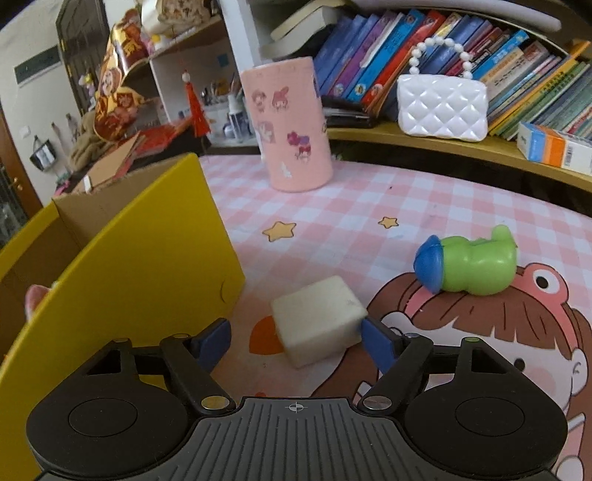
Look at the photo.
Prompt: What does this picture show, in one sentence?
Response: It shows a black two-fingered gripper around a pale block on a cartoon-patterned table, with a bookshelf in the background.

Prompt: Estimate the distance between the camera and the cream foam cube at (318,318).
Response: about 15.6cm

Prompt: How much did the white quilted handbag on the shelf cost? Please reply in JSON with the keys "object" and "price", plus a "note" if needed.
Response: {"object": "white quilted handbag", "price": null, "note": "The price can't be told from the photo."}

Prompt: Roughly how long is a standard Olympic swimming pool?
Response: 50 metres

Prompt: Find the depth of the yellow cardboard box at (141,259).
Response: about 12.0cm

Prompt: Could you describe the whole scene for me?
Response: A black gripper reaches over a table covered in a pink and white checked cloth with cartoon drawings, with a pale block between its fingers. Around it are an open yellow box, a pink cylinder with small cartoon characters, and a green object with a blue end. Behind the table, a shelf holds a row of colourful books and a small white quilted bag with a beaded handle.

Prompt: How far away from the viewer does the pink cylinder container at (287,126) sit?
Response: about 28.1cm

